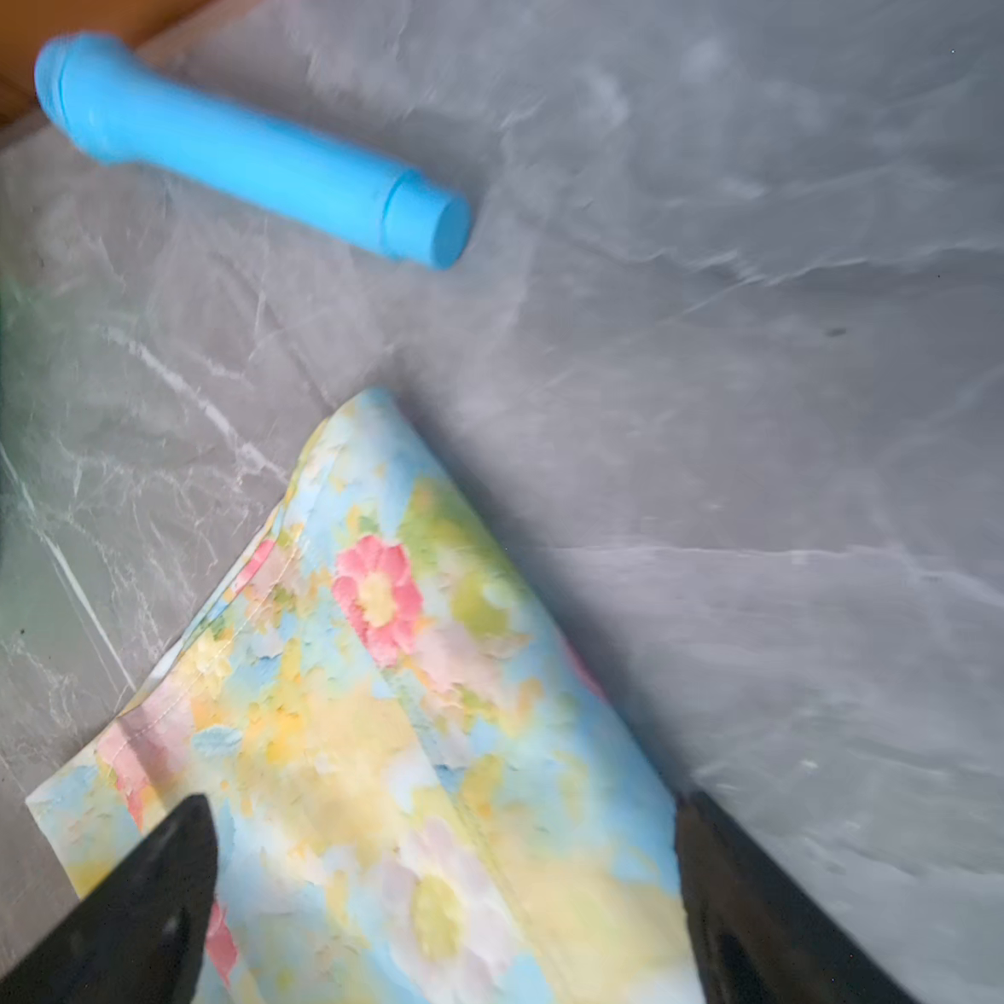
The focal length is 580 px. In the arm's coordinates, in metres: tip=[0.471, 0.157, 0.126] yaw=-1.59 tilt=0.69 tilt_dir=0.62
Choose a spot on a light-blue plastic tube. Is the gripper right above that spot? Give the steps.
Light-blue plastic tube: at (131, 115)
Where the gripper would land: (571, 690)
Gap right in the image: about -0.180 m
Gap up in the image: about 0.217 m
Image right, in the arm's axes = (cos(yaw), sin(yaw)) = (cos(-1.59), sin(-1.59)) = (-0.019, -1.000)
Image up, in the arm's axes = (-sin(yaw), cos(yaw)) = (1.000, -0.019)
Move = gap right * image right + gap up * image up = -0.180 * (-0.019, -1.000) + 0.217 * (1.000, -0.019) = (0.220, 0.176) m
Goal = tip + move = (0.471, 0.157) + (0.220, 0.176) = (0.691, 0.333) m
Length of the move = sqrt(0.220^2 + 0.176^2) = 0.282 m
Lined up (within 0.02 m)? 0.282 >= 0.02, so no
